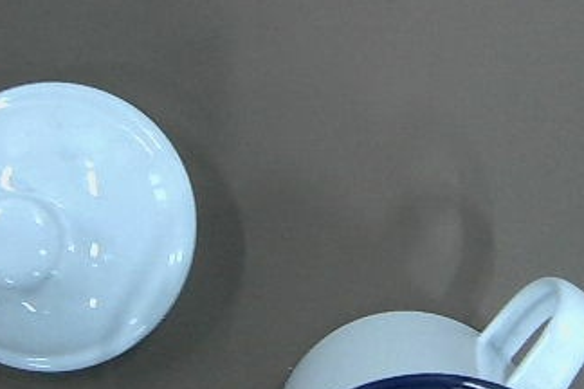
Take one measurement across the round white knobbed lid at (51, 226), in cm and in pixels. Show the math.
Physical size ≈ 10.4 cm
Endpoints: (51, 83), (51, 370)
Apparent size = 370 − 83 = 287 px
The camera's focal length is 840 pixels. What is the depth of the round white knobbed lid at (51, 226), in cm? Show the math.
Depth = focal length × physical size / apparent size = 840 × 10.4 / 287 = 30.4 cm
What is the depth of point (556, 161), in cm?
31.1
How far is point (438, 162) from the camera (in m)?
0.314
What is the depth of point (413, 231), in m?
0.314
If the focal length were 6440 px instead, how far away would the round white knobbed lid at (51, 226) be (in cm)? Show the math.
Depth = focal length × physical size / apparent size = 6440 × 10.4 / 287 = 233.4 cm
